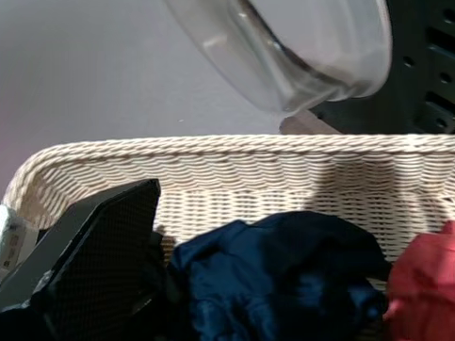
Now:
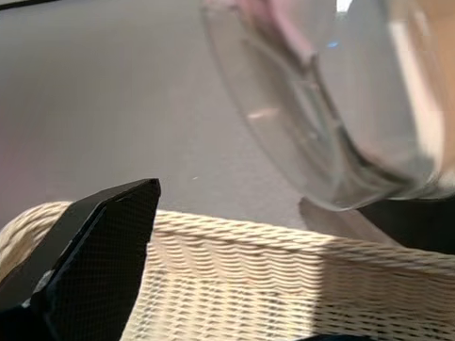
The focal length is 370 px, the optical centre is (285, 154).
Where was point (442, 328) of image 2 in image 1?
[382, 195]
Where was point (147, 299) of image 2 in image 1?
hidden
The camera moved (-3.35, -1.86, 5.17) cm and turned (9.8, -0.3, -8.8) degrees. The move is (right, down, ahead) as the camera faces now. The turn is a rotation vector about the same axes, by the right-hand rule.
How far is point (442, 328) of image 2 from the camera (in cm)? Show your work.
Match in image 1: (382, 195)
Lens distortion: small
Without the rotation = (382, 195) rotated by (-9.8, 0.3, 8.8) degrees = (375, 276)
Parallax in x = 375 - 442 = -67 px
Pixels from centre = 375 - 285 = 90 px
Depth = (focal length × move right - pixels from centre × move ahead) / parallax = (370 × (-3.35) - 90 × 5.17) / (-67) = (-1239.5 - 465.3) / (-67) = -1704.8 / (-67) = 25.4 cm
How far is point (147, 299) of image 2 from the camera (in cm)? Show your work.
Match in image 1: hidden, so can't triangulate
Estimated depth ≈ 27.5 cm
